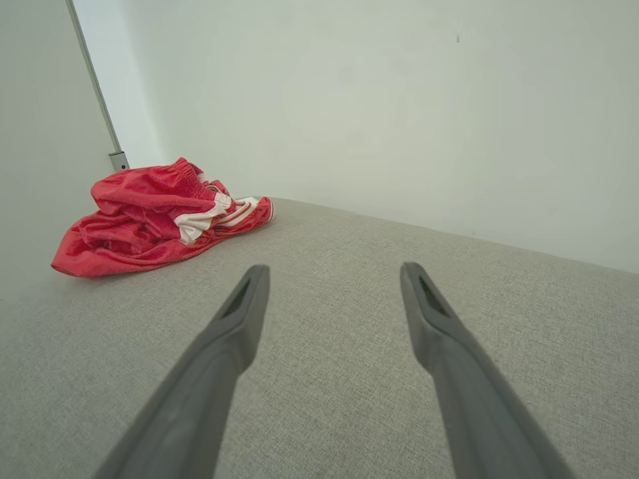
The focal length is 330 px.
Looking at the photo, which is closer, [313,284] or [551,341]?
[551,341]

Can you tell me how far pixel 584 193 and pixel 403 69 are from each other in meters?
0.363

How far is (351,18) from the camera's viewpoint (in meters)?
0.610

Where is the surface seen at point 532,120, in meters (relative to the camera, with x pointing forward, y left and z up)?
(0.483, -0.327, 0.184)

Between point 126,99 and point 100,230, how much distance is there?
36.19 inches

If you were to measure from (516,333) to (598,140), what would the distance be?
0.382 m

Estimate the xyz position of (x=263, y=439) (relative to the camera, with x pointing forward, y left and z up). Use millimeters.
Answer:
(201, 36, -128)

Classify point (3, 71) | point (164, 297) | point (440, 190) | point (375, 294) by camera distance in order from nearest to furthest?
1. point (375, 294)
2. point (164, 297)
3. point (440, 190)
4. point (3, 71)

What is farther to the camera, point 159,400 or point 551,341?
point 551,341

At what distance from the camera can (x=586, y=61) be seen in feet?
1.379

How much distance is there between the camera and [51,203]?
1037mm

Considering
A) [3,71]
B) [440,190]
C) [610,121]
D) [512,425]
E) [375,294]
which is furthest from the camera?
[3,71]

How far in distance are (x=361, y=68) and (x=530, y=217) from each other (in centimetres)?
41.0

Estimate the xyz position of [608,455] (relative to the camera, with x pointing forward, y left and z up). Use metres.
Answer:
(0.156, -0.164, -0.123)

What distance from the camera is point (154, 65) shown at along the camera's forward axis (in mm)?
1029

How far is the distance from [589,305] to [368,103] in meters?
0.519

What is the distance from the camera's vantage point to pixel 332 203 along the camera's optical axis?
30.99 inches

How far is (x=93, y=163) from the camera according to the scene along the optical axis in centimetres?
109.8

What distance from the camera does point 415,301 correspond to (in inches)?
3.57

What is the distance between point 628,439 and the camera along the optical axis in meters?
0.161

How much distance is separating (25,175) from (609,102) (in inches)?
53.54

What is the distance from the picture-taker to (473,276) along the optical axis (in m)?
0.324
